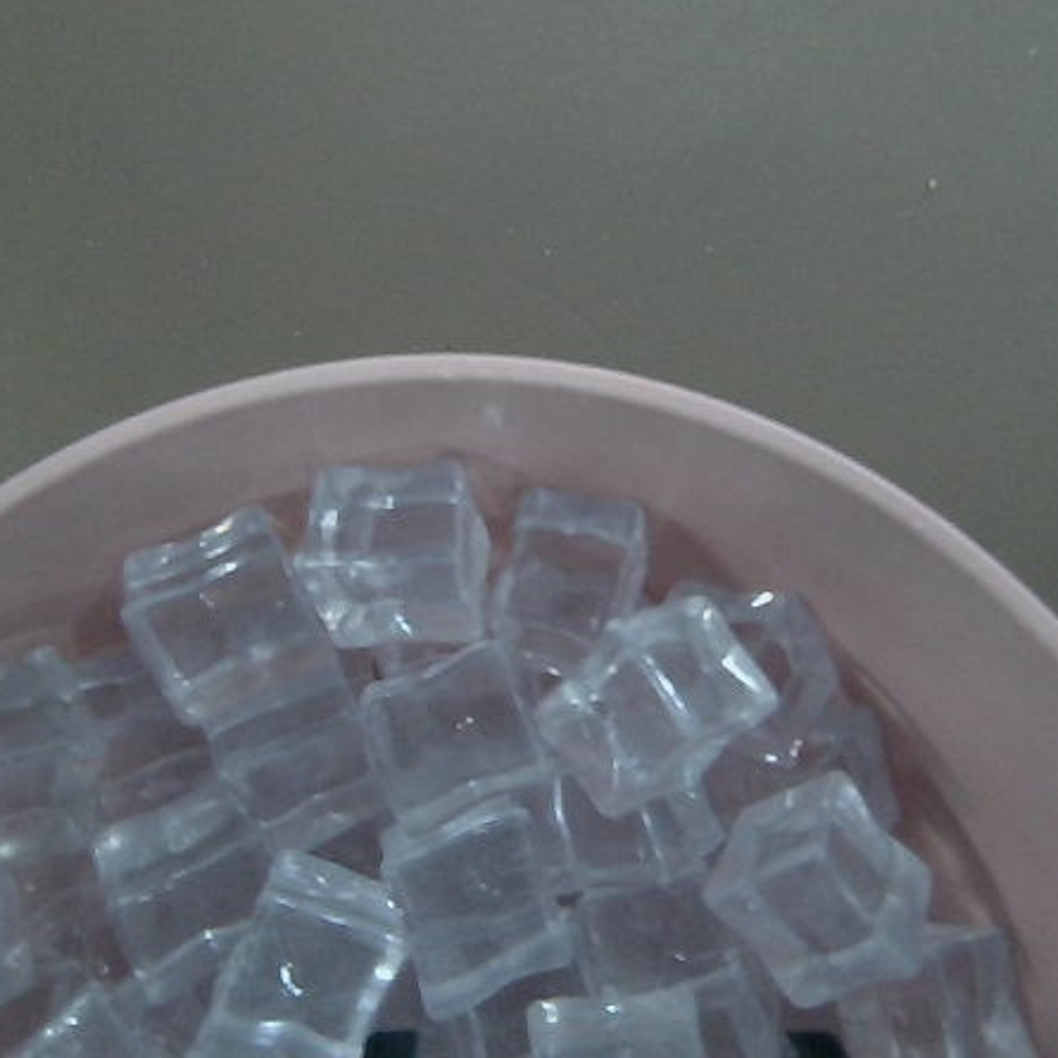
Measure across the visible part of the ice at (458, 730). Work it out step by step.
Real size ≈ 2.3 cm
Edge pixels: (373, 763), (517, 708)
Size in pixels = √((517 - 373)² + (763 - 708)²) = 154 px
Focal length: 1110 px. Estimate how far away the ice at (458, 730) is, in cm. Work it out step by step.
Depth = focal length · real size / size in pixels = 1110 · 2.3 / 154 = 16.6 cm
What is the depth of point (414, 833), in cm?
16.2
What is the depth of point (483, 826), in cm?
16.0
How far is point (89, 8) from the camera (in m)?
0.274
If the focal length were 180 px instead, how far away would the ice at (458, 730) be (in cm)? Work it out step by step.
Depth = focal length · real size / size in pixels = 180 · 2.3 / 154 = 2.7 cm
